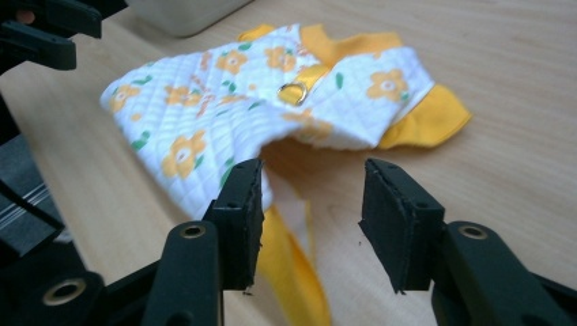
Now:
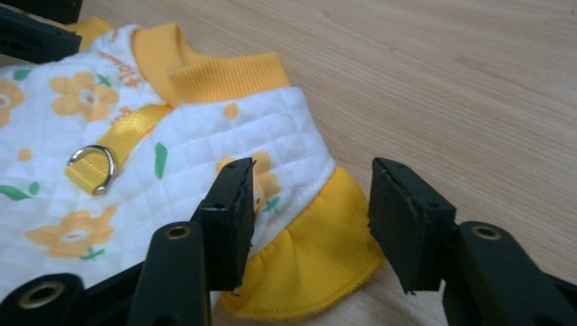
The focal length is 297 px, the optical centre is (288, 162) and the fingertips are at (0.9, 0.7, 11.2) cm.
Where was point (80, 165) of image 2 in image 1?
[285, 91]
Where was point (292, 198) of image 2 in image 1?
[413, 95]
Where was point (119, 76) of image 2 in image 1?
[297, 50]
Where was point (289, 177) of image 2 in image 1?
[411, 85]
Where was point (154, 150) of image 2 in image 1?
[335, 76]
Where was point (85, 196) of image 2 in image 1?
[289, 106]
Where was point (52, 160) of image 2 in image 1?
[268, 90]
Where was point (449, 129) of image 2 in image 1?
[505, 75]
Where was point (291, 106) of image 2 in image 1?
[409, 56]
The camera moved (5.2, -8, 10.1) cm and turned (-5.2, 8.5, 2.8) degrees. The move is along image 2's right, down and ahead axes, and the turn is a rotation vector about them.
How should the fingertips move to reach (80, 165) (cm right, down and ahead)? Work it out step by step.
Match in image 1: (285, 91)
Lens distortion: small
With the camera's turn undone = (285, 91) rotated by (5.2, -8.5, -2.8) degrees = (236, 62)
Shift in x = 236 - 80 = 156 px
Pixels from centre = 236 - 288 = -52 px
Depth = (focal length * move right - pixels from centre * move ahead) / shift = (297 * 5.2 - (-52) * 10.1) / 156 = (1544.4 - (-525.2)) / 156 = 2069.6 / 156 = 13.3 cm
Right of the camera = (x - centre x) * depth / focal length = (80 - 288) * 13.3 / 297 = -9.3 cm
Down from the camera = (y - centre y) * depth / focal length = (165 - 162) * 13.3 / 297 = 0.1 cm
From the fingertips = (right, down, depth) - fingertips = (-9.3, 0.1, 13.3) - (0.9, 0.7, 11.2) = (-10.2, -0.6, 2.1) cm
Between the fingers? no
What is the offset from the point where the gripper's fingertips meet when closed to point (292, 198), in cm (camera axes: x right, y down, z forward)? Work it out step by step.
Match in image 1: (413, 95)
Lens distortion: small
With the camera's turn undone = (413, 95) rotated by (5.2, -8.5, -2.8) degrees = (362, 65)
Shift in y = 65 - 198 = -133 px
Pixels from centre = 65 - 162 = -97 px
Depth = (focal length * move down - pixels from centre * move ahead) / shift = (297 * (-8) - (-97) * 10.1) / (-133) = (-2376 - (-979.7)) / (-133) = -1396.3 / (-133) = 10.5 cm
Right of the camera = (x - centre x) * depth / focal length = (292 - 288) * 10.5 / 297 = 0.1 cm
Down from the camera = (y - centre y) * depth / focal length = (198 - 162) * 10.5 / 297 = 1.3 cm
From the fingertips = (right, down, depth) - fingertips = (0.1, 1.3, 10.5) - (0.9, 0.7, 11.2) = (-0.8, 0.6, -0.7) cm
Between the fingers? yes
